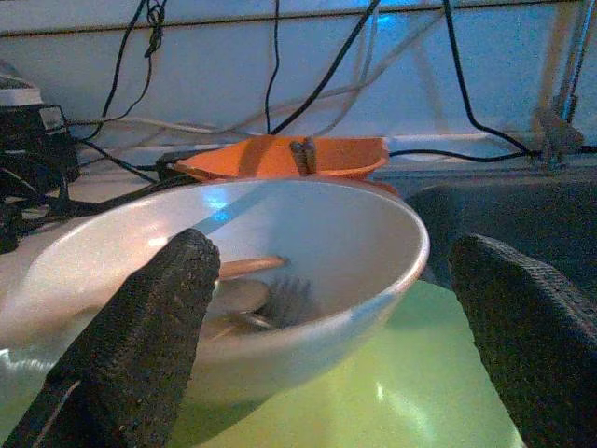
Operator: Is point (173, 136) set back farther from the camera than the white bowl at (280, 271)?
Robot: yes
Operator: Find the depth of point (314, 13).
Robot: 47.0 cm
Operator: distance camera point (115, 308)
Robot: 6.8 cm
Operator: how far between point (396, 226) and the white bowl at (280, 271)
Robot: 8.0 cm
